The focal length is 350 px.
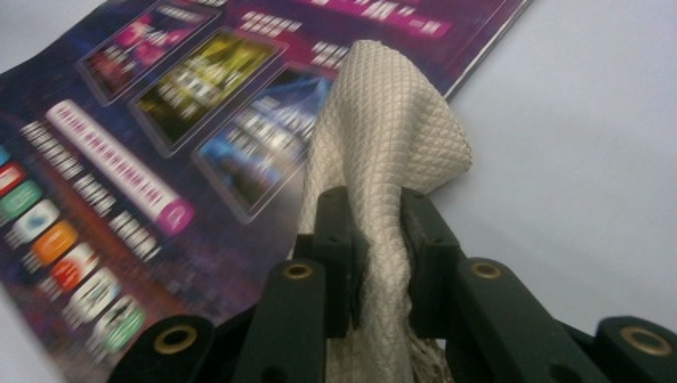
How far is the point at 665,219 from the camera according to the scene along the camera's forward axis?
0.110m

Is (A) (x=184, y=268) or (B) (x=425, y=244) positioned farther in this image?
(A) (x=184, y=268)

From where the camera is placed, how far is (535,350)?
4.8 cm

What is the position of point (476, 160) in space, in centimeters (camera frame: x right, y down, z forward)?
(5.1, -1.1, 12.7)

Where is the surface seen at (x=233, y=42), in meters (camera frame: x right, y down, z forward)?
(-0.049, -0.070, 0.163)

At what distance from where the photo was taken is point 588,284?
104mm

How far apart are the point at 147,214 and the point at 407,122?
0.098 m

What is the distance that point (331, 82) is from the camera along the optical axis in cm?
14.3

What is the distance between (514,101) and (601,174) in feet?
0.133

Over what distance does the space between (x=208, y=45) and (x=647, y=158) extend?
18.5cm

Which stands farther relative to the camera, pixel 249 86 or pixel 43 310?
pixel 249 86

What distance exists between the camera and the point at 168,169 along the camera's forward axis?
134mm

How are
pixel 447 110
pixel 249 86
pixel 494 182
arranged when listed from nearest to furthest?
pixel 447 110
pixel 494 182
pixel 249 86

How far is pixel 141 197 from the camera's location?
0.426 ft

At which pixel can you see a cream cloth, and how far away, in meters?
(384,136), 0.088 meters

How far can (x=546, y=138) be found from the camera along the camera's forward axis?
12.8 cm

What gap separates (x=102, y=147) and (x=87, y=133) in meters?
0.014

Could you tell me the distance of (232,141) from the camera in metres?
0.136
